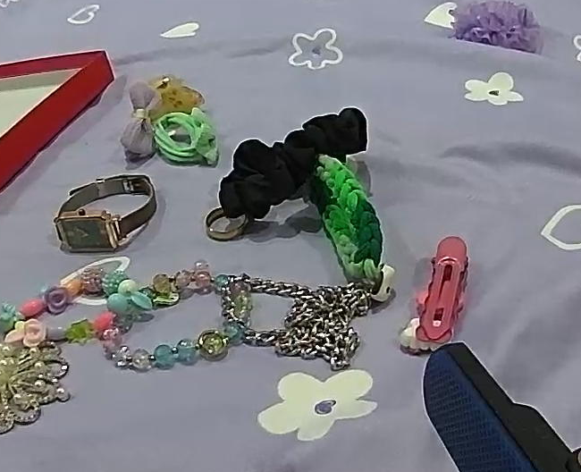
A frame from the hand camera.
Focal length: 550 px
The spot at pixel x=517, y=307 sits 0.22 m from the camera.
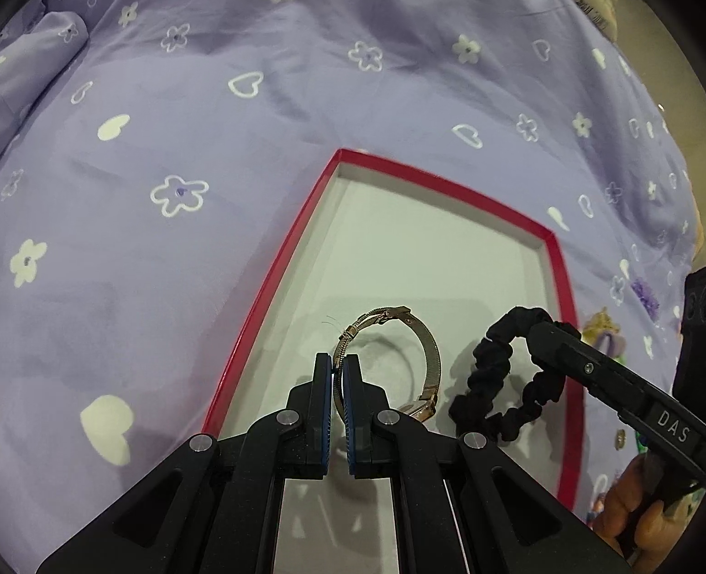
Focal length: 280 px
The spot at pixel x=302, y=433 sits 0.07 m from the camera.
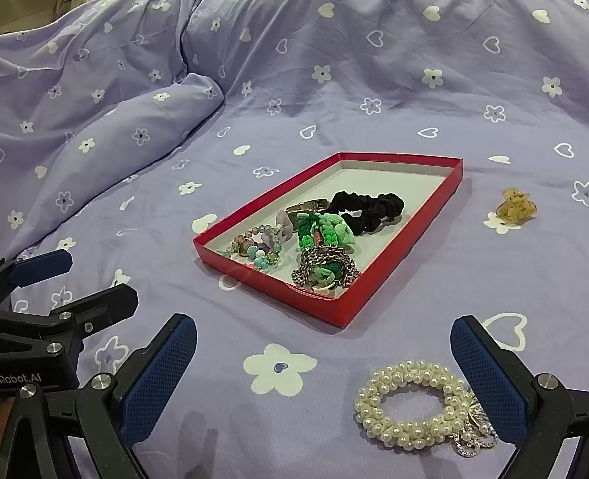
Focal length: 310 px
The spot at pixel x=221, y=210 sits 0.43 m from the camera.
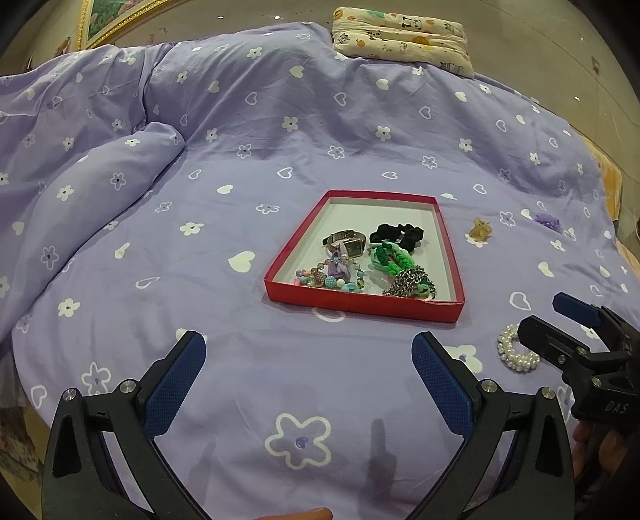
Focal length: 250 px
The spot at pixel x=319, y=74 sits 0.50 m from the camera.
